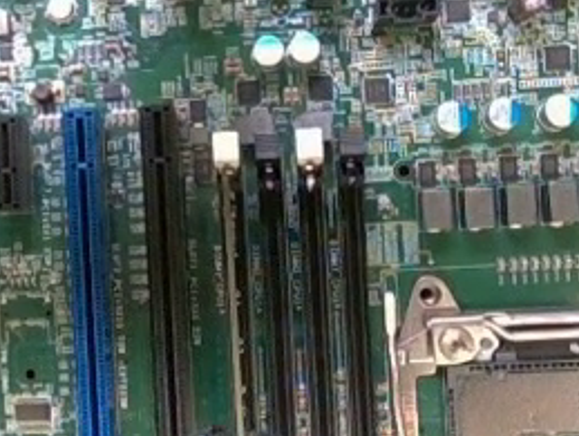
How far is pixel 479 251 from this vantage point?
23.5 centimetres

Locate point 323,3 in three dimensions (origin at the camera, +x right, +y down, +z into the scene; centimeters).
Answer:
(0.8, -5.7, 23.6)

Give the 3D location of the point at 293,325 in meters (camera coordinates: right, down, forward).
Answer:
(0.001, 0.028, 0.231)

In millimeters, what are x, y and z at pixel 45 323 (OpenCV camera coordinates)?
(-66, 29, 232)

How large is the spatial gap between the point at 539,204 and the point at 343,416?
0.07 meters

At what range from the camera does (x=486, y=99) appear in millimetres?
236

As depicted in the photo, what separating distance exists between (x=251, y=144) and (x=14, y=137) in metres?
0.06

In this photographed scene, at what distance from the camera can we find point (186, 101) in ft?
0.77

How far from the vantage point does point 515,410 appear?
9.14 inches

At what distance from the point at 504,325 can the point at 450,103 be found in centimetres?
5.8

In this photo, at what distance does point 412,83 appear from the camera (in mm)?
236

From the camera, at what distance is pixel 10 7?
23.5 centimetres

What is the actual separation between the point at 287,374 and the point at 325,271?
28mm

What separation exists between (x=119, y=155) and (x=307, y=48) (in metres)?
0.06

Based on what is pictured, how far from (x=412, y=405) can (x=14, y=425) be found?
10.6 cm

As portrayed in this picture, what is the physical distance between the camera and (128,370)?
0.23m

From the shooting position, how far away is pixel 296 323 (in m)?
0.23

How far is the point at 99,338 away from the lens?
0.22 metres
